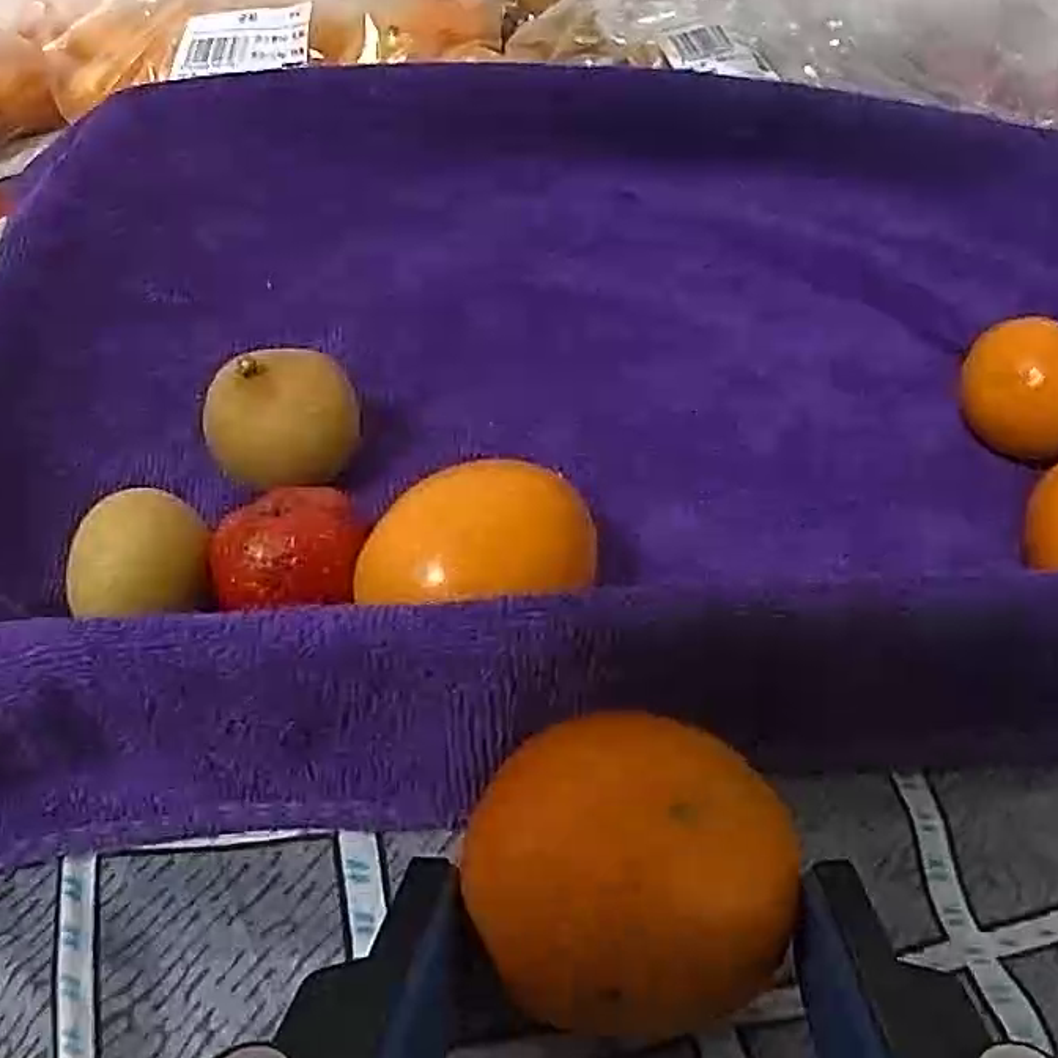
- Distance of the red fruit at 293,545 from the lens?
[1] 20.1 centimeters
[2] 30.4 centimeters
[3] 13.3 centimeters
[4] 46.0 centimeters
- 3
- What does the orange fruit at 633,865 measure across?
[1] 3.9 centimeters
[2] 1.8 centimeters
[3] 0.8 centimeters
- 1
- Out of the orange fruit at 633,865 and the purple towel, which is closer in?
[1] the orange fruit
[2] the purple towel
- 1
